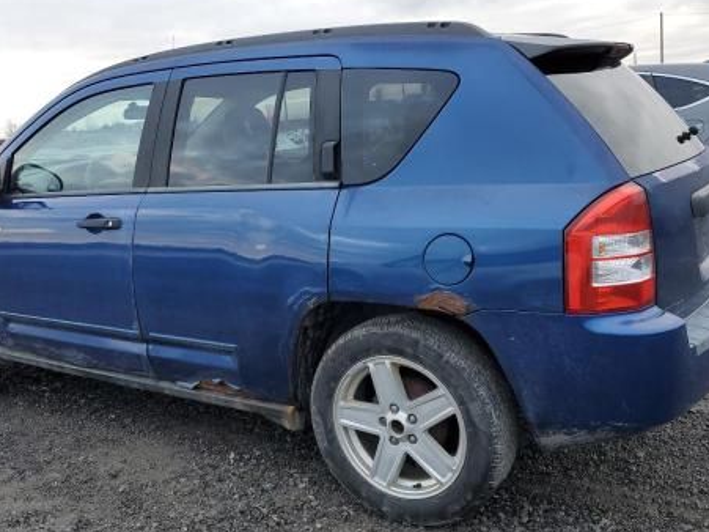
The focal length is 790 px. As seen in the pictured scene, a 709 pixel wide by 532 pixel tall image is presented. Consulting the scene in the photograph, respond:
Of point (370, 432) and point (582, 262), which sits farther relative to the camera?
point (370, 432)

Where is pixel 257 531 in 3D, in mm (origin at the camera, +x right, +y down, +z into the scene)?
(-367, 996, 2918)

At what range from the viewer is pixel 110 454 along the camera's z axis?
3633 millimetres

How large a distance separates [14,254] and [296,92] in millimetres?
1726

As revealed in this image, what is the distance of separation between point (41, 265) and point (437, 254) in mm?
2073

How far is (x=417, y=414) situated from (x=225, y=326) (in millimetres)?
870

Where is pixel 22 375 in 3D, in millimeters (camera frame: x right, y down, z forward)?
(-2077, 684, 4802)

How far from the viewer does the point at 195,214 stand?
3208 millimetres

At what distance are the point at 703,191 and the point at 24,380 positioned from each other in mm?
3872

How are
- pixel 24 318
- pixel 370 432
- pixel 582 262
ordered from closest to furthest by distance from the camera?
pixel 582 262 → pixel 370 432 → pixel 24 318

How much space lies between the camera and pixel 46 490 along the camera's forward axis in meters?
3.29

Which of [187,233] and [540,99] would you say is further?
[187,233]

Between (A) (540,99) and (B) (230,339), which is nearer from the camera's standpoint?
(A) (540,99)

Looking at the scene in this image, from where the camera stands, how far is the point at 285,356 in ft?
10.0

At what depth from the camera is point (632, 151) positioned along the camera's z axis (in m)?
2.73

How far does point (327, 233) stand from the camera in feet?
9.41

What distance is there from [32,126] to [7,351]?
1190 mm

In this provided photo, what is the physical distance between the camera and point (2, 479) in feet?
11.2

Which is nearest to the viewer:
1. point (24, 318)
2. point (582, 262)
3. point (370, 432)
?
point (582, 262)

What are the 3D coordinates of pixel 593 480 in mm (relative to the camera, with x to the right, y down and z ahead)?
(961, 866, 3207)

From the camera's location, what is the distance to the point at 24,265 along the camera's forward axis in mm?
3779

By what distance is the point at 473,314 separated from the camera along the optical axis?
264 centimetres

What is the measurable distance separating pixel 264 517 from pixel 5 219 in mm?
2048
